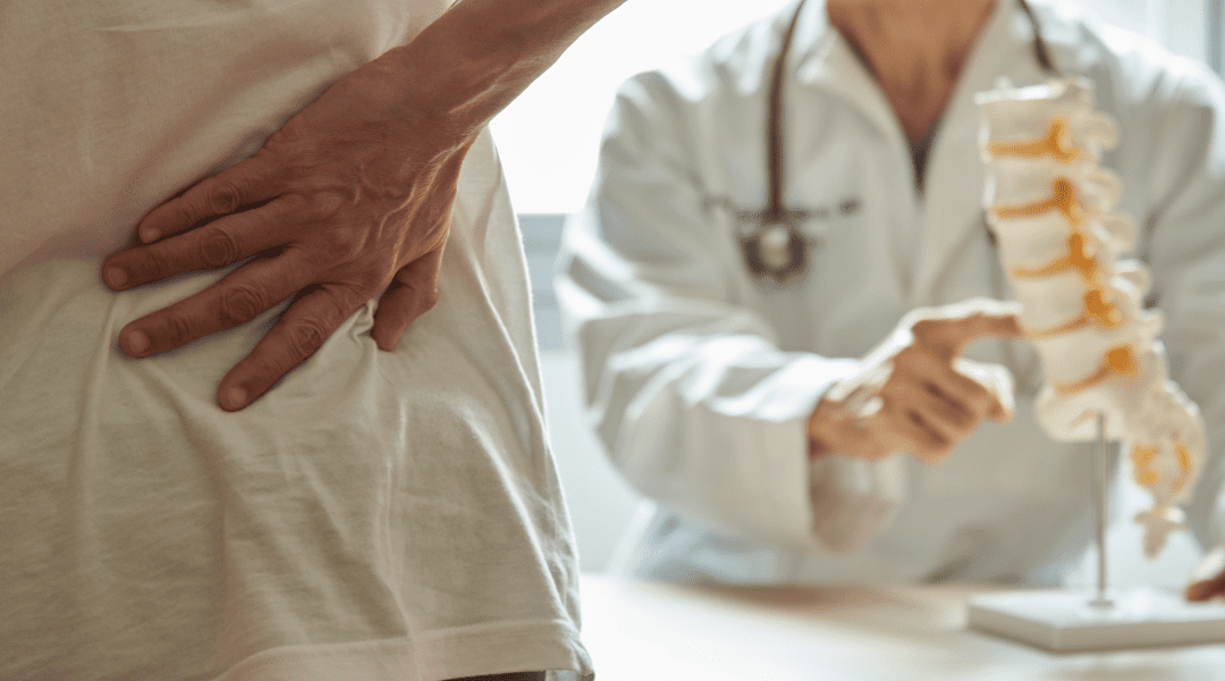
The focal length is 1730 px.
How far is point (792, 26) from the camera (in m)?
1.70
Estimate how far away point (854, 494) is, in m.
1.35
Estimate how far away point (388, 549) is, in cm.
73.2
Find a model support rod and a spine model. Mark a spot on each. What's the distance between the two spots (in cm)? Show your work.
Model support rod: at (1101, 507), depth ≈ 114.0 cm
Spine model: at (1086, 288), depth ≈ 107.6 cm
Difference in the image plane ≈ 14.5 cm
Depth difference = 114.0 - 107.6 = 6.4 cm
Total distance = √(difference in the image plane² + depth difference²) = √(14.5² + 6.4²) = 15.8 cm
